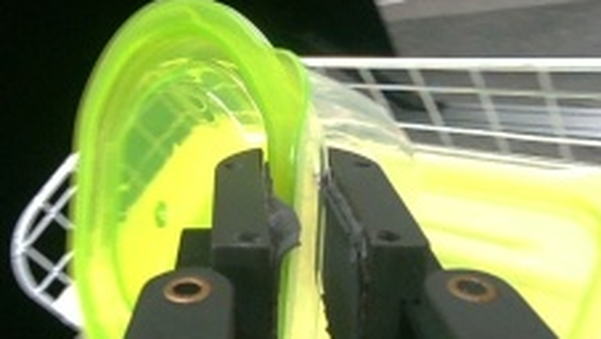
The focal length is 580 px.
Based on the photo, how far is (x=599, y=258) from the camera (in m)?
0.157

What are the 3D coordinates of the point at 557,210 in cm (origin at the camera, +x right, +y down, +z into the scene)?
(7.4, 1.2, 17.5)

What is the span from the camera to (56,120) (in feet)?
3.810

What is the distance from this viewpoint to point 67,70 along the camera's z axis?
116.2 centimetres

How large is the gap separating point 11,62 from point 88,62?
0.538ft

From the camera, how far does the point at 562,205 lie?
174 millimetres

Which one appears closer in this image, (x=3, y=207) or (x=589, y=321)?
(x=589, y=321)

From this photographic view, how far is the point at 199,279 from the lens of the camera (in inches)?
2.85

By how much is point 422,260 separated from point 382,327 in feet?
0.034

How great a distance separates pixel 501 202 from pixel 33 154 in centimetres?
113.4

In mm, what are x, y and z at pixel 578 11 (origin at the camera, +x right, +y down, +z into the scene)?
(713, -408, 1556)

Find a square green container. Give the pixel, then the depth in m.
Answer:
[507,231], 0.180 m

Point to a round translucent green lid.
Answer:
(170,149)

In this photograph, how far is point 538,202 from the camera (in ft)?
0.587

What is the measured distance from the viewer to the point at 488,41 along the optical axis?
1.636 metres

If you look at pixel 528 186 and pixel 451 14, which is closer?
pixel 528 186

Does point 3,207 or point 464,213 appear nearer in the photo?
point 464,213

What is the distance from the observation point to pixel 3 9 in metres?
1.045

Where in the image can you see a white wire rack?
[533, 70]

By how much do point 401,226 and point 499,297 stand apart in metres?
0.016
